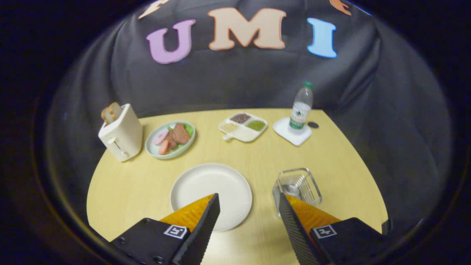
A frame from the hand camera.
Give me the width of the food plate at pixel <235, 125>, please. about 18.0 centimeters
The bottle at pixel <302, 107> or the food plate at pixel <235, 125>, which one's closer? the bottle
Can you measure the bottle at pixel <302, 107> to the food plate at pixel <235, 125>? about 26.1 centimeters
